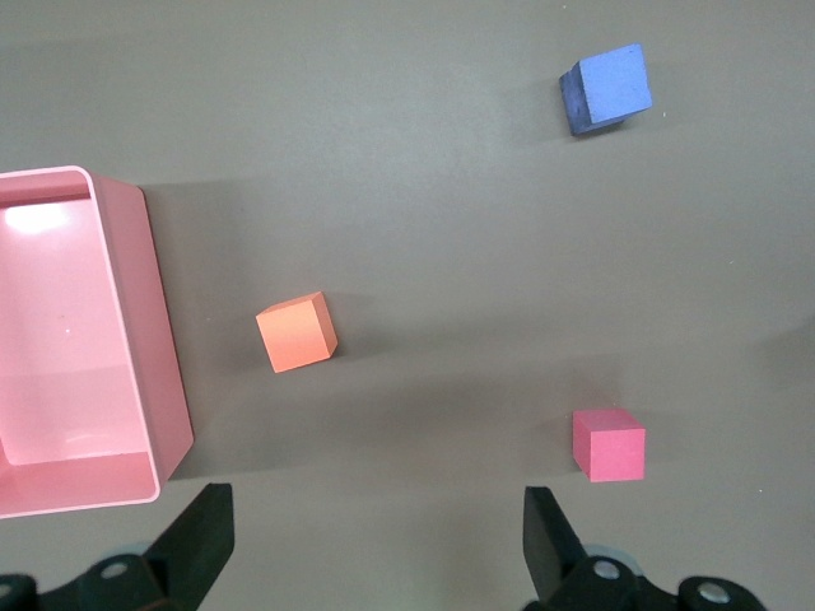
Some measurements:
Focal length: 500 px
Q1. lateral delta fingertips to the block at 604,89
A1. 0.190 m to the right

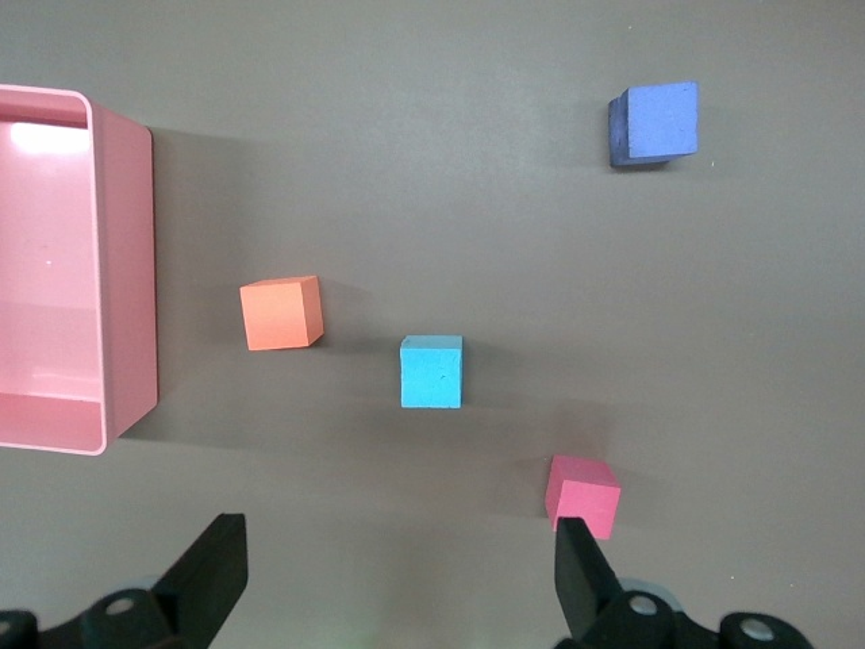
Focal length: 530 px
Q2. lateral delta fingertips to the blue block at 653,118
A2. 0.197 m to the right

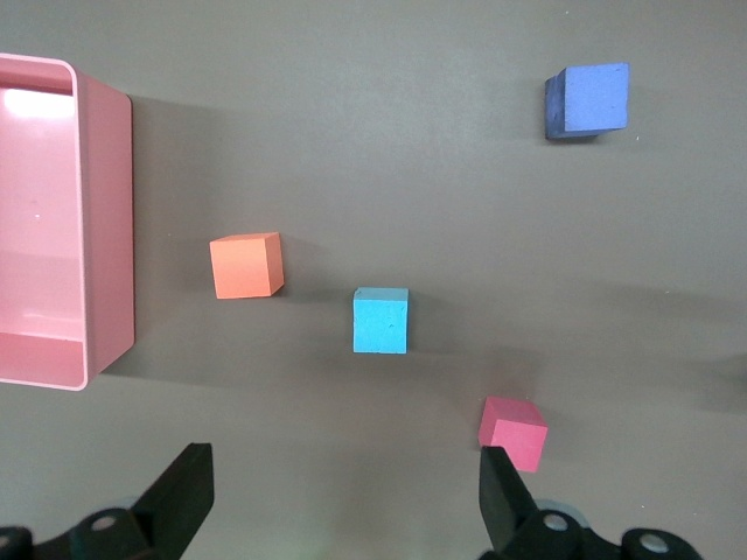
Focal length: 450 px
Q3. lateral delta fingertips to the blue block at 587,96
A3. 0.210 m to the right

